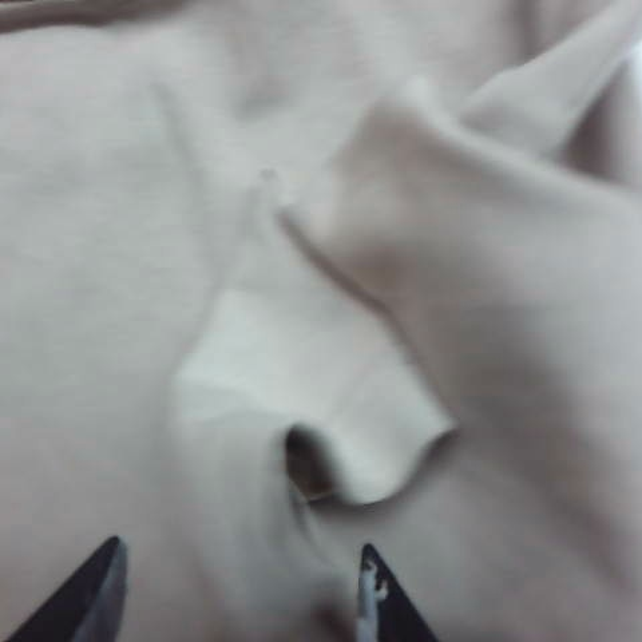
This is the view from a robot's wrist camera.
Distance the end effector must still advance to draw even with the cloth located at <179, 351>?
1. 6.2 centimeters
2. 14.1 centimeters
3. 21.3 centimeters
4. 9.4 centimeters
4. 9.4 centimeters
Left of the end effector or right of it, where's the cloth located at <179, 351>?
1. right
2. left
2. left
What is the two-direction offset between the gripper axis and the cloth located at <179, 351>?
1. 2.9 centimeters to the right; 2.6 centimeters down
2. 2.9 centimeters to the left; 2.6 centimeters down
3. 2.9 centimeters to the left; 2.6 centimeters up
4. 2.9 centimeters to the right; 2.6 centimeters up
2. 2.9 centimeters to the left; 2.6 centimeters down
